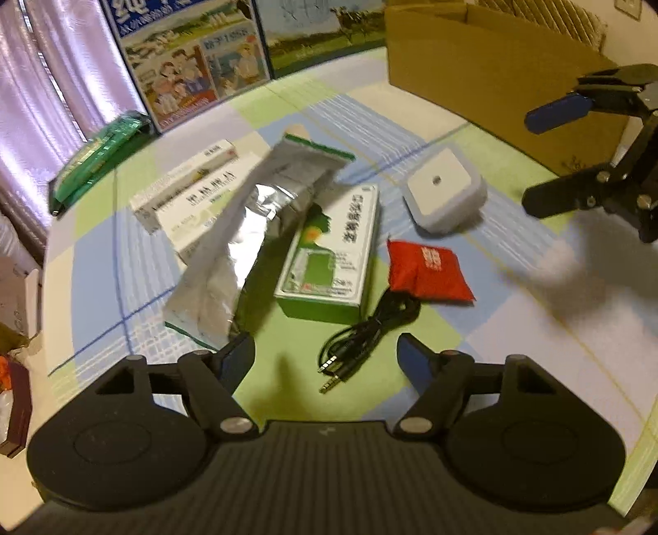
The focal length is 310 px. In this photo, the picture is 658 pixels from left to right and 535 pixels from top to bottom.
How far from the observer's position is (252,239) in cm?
19.0

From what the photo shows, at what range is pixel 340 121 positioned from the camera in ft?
1.15

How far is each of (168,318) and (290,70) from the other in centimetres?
47.3

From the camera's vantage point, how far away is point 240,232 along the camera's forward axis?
7.51 inches

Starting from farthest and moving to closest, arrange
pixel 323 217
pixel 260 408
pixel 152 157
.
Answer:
pixel 152 157 → pixel 323 217 → pixel 260 408

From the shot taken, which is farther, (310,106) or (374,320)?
(310,106)

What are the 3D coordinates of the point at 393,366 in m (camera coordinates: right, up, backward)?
(0.042, -0.063, -0.181)

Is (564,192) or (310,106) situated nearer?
(564,192)

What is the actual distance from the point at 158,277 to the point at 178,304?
0.06 meters

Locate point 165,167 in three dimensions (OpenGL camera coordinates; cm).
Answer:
(-21.4, 13.0, -35.0)

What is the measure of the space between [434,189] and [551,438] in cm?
19.9

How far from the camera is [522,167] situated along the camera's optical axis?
10.69 inches

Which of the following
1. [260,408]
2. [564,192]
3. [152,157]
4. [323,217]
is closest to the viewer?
[564,192]

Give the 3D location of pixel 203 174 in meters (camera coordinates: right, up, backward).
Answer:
(-0.125, 0.092, -0.284)

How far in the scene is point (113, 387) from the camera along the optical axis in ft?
0.23

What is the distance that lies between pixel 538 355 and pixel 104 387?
236 millimetres

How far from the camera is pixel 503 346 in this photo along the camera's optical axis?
0.18m

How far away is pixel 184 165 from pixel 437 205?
245mm

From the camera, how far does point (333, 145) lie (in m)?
0.32

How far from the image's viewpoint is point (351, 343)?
0.18 meters

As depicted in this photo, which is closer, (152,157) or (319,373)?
(319,373)

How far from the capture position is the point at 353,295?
18.4cm

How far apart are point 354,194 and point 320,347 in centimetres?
12.1
